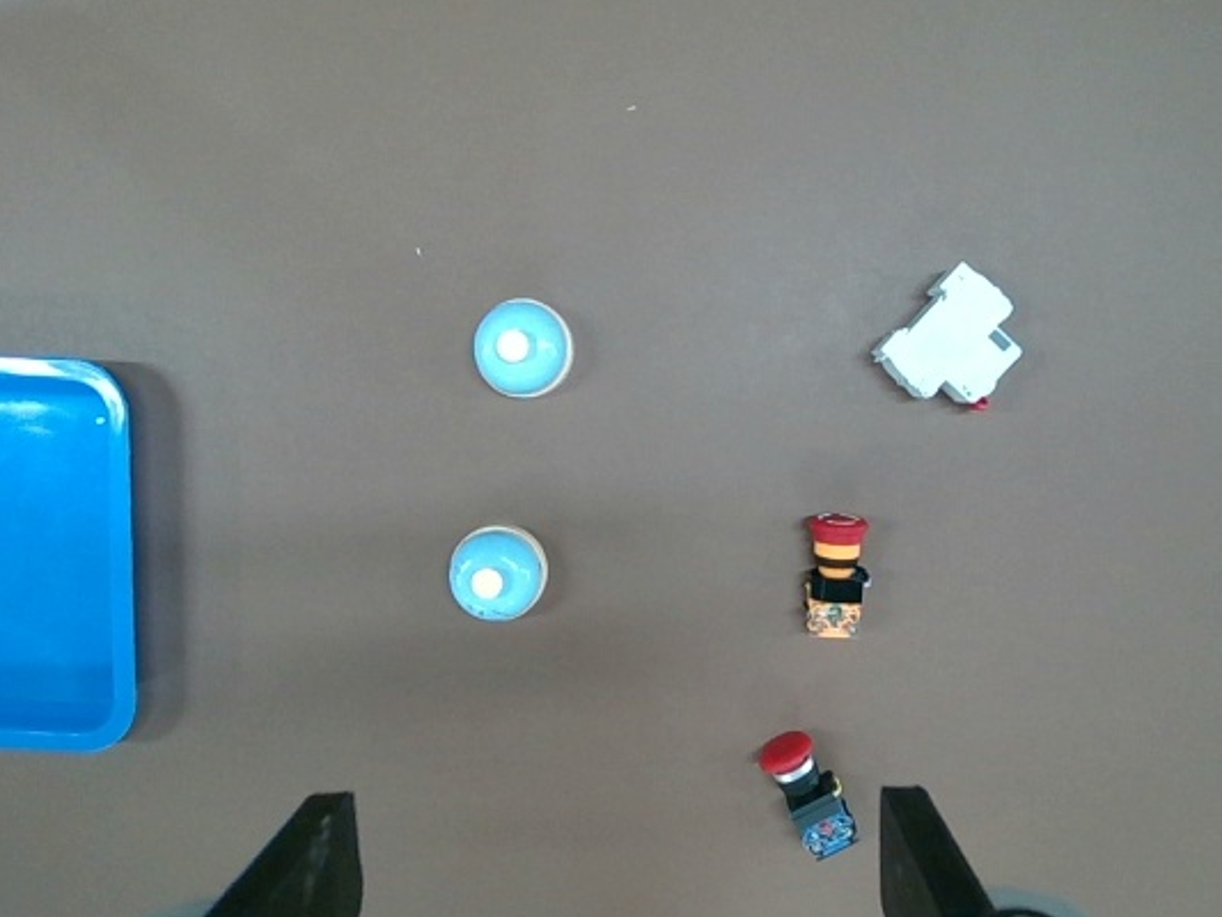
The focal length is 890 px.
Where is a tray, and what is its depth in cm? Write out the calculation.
Pixel: (37, 626)
Edges: (37, 361), (37, 748)
Size in pixels = 748 - 361 = 387 px
Real size ≈ 26.1 cm
Distance = focal length · real size / size in pixels = 890 · 26.1 / 387 = 60.0 cm
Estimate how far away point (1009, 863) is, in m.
0.61
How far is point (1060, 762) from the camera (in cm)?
59.9
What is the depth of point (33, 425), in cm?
59.8
